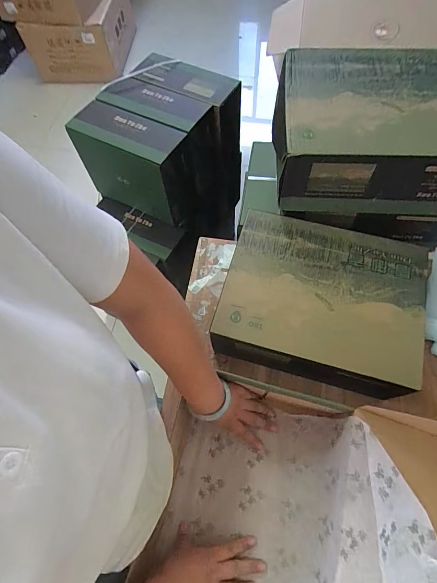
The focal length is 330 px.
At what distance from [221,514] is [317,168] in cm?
56.8

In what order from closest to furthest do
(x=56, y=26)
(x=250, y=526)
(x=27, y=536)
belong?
(x=27, y=536)
(x=250, y=526)
(x=56, y=26)

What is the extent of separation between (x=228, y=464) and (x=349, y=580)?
0.732 ft

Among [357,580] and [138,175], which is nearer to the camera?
[357,580]

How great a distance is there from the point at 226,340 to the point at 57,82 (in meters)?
2.515

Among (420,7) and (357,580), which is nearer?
(357,580)

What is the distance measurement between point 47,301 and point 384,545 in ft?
1.574

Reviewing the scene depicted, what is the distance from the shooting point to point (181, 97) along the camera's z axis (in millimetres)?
954

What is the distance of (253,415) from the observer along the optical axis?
56.9 centimetres

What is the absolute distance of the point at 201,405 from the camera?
1.552 feet

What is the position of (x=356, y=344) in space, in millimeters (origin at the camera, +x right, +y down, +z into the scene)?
(206, 79, 495)

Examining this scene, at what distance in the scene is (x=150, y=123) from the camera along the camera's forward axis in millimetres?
921

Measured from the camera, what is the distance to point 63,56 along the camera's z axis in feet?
6.874

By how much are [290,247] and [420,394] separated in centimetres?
36.7

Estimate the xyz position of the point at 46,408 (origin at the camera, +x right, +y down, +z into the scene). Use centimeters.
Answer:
(-10.8, 7.3, 20.7)

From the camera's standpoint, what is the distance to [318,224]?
0.607 metres

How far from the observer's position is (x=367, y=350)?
489 mm

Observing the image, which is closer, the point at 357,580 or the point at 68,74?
the point at 357,580

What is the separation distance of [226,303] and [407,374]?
0.941 feet

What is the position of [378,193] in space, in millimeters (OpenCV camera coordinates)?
(265, -162, 549)

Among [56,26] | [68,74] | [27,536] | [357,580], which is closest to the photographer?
[27,536]

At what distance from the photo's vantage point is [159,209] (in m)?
1.034

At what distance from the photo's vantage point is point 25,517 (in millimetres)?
192
